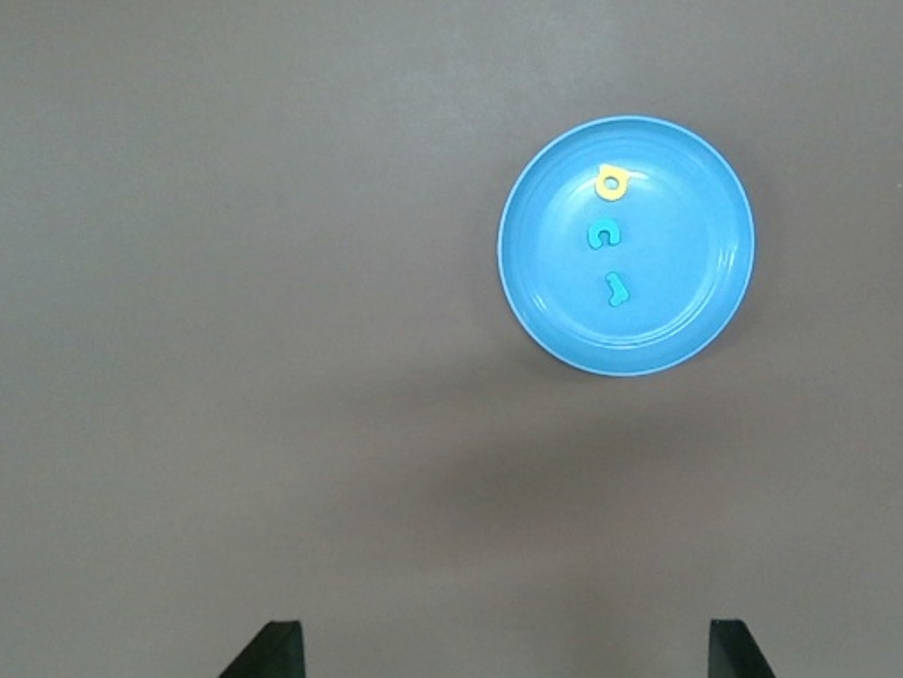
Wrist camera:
Please estimate how far the blue plate at [627, 233] lies ahead of the gripper tips along its pointing axis.
Answer: Approx. 39.2 cm
how much to nudge the hand left or right for the blue plate at [627, 233]
Answer: 6.9 cm to the right
Based on the wrist camera, what up or down move of the end effector aligns it with the blue plate at [627, 233]?
Answer: 14.0 cm up
